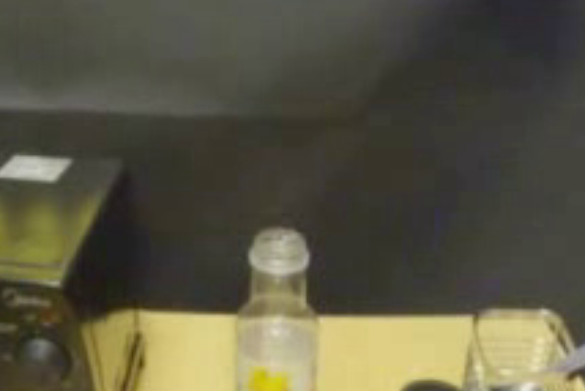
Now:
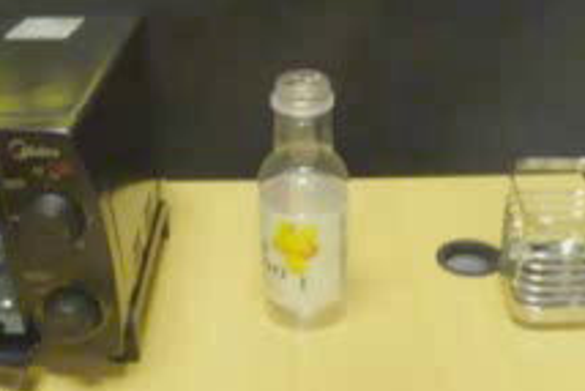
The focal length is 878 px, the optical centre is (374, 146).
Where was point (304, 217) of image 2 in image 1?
[277, 363]
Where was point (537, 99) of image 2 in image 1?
[501, 242]
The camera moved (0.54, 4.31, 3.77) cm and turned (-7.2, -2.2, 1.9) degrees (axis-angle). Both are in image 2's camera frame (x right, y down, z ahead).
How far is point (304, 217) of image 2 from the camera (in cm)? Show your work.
Match in image 1: (277, 363)
Lens distortion: too large to triangulate
Depth by eye ≈ 57.1 cm
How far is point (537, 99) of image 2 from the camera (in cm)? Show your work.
Match in image 1: (501, 242)
Lens distortion: too large to triangulate
Depth by eye ≈ 90.5 cm
